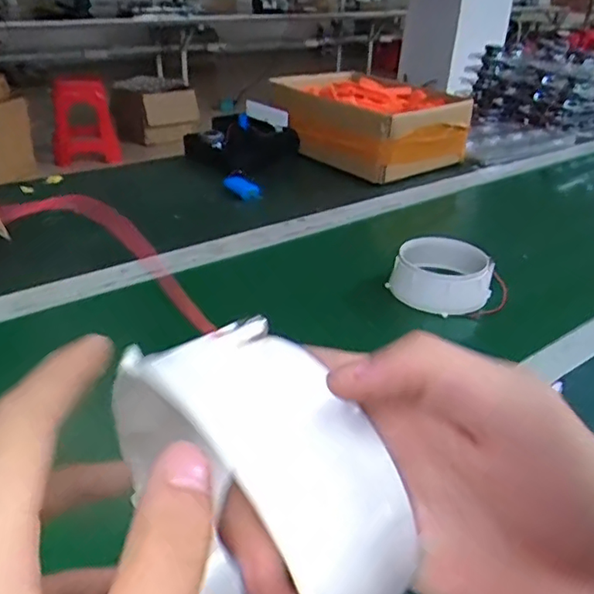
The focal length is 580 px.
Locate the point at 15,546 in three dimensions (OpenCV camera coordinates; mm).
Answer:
(-61, 54, 125)

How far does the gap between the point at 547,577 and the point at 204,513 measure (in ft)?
0.362

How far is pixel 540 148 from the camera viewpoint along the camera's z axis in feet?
3.997

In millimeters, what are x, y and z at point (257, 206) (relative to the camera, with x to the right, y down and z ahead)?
(-79, -178, 1140)

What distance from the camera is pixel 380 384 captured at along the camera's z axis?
0.547 ft

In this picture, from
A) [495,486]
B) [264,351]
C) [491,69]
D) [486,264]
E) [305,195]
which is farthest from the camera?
[491,69]

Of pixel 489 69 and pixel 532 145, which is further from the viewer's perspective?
pixel 489 69

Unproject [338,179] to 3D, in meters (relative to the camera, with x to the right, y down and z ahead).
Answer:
(0.080, -0.227, 1.113)

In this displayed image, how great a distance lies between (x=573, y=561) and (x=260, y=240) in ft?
2.431

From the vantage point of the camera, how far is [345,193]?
107.4 cm

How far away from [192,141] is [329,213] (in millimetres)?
356

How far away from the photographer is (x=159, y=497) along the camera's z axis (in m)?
0.141

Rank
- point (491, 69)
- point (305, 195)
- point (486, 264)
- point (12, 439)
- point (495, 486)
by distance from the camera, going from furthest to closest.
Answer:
point (491, 69) > point (305, 195) > point (486, 264) > point (495, 486) > point (12, 439)

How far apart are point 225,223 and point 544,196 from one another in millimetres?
660

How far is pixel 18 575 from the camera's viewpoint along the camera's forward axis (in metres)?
0.122

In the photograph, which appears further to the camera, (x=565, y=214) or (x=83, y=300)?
(x=565, y=214)

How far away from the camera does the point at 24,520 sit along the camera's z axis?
0.427 ft

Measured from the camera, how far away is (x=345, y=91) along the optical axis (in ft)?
3.952

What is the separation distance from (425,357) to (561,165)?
1428 millimetres

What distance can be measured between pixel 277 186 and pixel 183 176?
18.5 centimetres

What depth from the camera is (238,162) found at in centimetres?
116.8

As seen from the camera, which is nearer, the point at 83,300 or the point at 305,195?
the point at 83,300

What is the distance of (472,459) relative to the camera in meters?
0.172
